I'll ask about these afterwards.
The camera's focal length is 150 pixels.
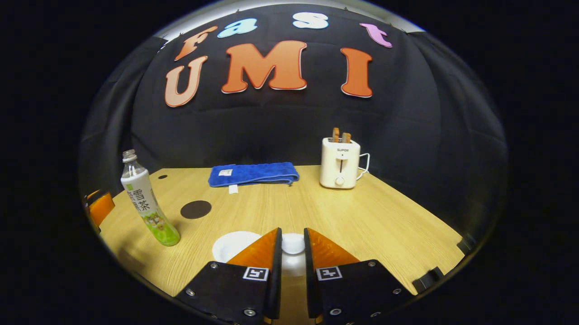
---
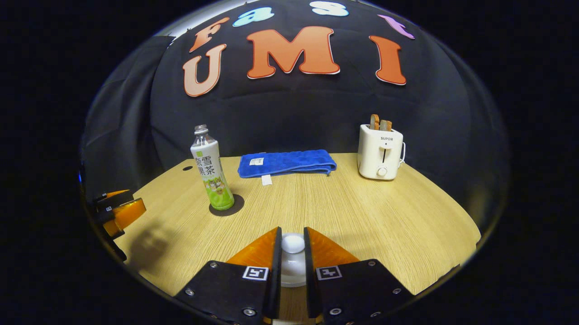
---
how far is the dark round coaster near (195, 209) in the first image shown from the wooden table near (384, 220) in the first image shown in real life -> About 50.2 centimetres apart.
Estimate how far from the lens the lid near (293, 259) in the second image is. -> About 10.4 centimetres from the camera.
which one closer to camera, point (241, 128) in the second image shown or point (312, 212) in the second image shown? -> Point (312, 212) in the second image shown is in front.
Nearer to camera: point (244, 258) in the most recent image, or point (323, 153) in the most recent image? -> point (244, 258) in the most recent image
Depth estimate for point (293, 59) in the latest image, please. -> 42.7 centimetres or so.
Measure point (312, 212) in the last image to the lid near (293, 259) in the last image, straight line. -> Roughly 20.9 centimetres.
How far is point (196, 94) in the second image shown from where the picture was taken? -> That's 51.9 centimetres.
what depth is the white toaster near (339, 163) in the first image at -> I'd say 46.1 centimetres.
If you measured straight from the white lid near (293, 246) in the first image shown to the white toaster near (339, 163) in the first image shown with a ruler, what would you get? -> Best guess: 39.1 centimetres.
